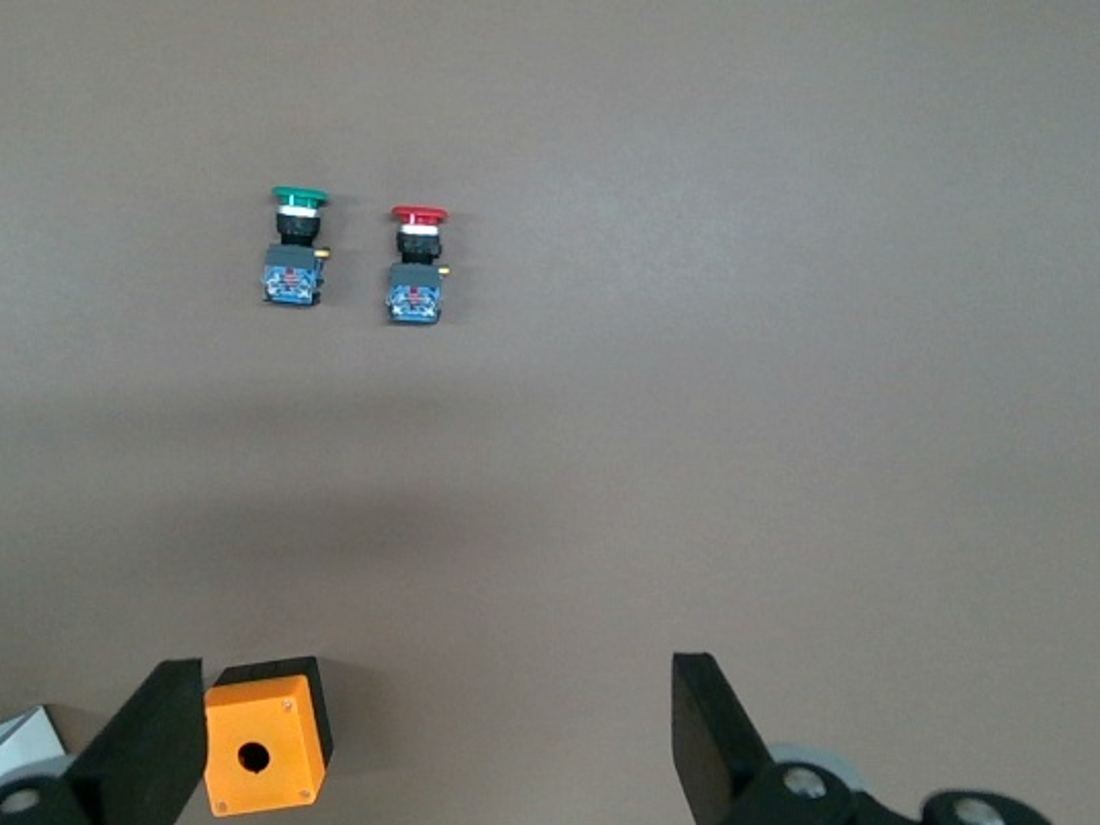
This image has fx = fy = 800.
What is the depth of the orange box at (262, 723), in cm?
53.9
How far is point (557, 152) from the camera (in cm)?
55.2
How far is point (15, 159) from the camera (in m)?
0.557
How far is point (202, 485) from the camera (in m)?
0.580
